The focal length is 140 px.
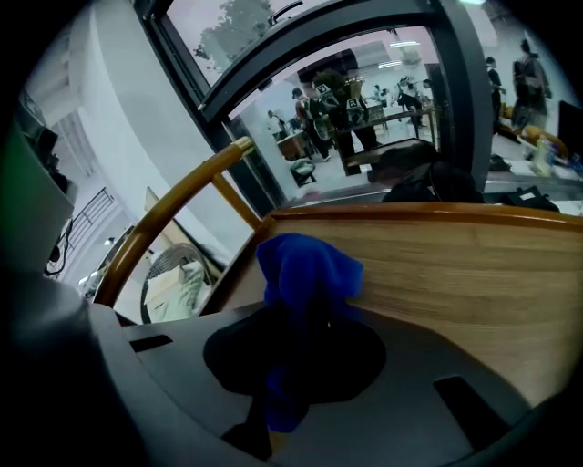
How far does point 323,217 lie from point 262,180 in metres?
0.655

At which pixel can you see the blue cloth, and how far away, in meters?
(306,264), 0.095 meters

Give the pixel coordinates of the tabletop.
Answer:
(474, 264)

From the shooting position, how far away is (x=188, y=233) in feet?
2.305

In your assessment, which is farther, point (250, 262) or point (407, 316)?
point (250, 262)

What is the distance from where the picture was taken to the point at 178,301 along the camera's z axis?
414 mm

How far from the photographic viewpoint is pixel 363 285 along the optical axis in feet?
0.331

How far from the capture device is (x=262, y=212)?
0.731 metres

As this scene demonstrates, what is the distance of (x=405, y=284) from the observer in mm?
84

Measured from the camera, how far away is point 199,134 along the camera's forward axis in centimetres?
43.5

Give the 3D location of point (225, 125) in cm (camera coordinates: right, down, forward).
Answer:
(-34.4, -51.1, 51.7)

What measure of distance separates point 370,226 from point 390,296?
0.072m

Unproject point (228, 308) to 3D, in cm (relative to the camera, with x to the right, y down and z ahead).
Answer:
(-8.7, 9.5, 14.9)

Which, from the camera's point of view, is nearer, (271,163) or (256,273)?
(256,273)

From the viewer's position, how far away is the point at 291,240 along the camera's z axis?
10.4 cm

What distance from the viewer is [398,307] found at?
3.02 inches

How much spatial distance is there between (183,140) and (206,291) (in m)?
0.637

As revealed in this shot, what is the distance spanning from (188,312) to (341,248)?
22.74 inches
